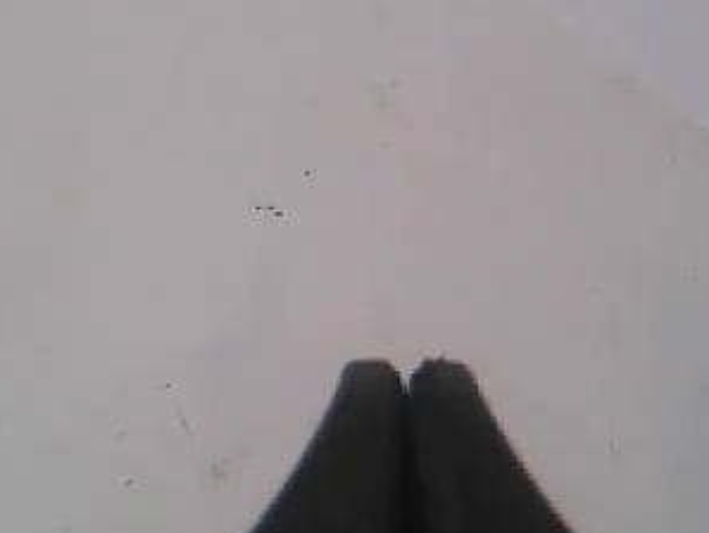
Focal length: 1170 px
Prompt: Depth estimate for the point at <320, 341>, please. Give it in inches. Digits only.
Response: 12.1

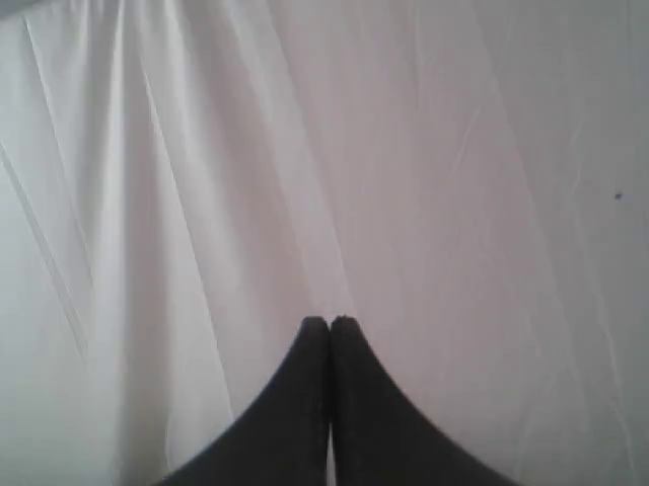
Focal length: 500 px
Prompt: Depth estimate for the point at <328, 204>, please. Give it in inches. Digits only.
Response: 19.1

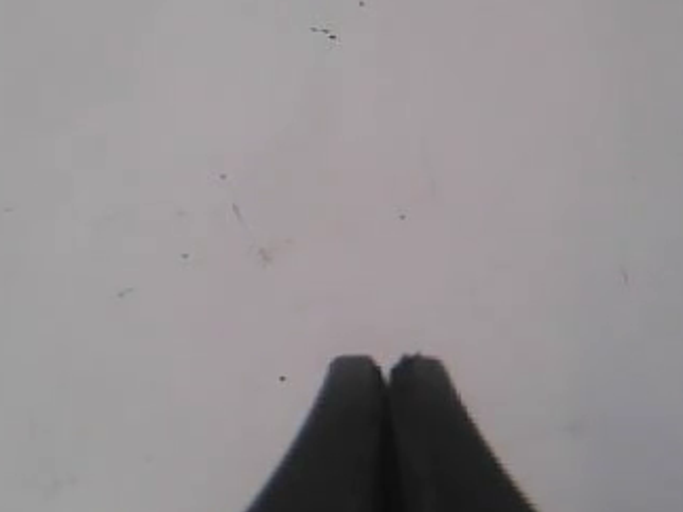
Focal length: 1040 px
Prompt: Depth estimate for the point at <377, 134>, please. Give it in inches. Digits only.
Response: 11.7

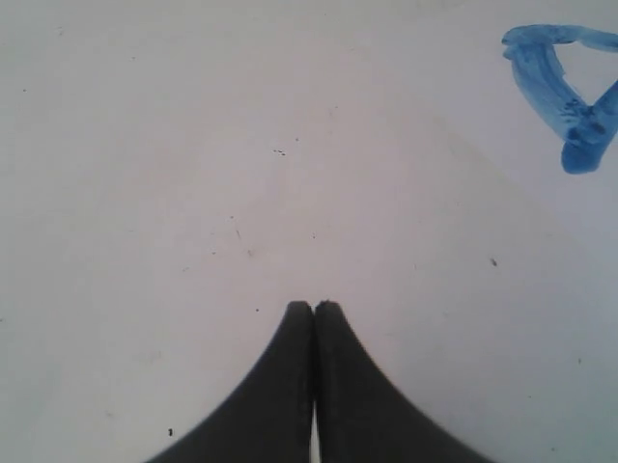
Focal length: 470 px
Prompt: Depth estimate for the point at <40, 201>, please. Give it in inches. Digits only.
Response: 12.3

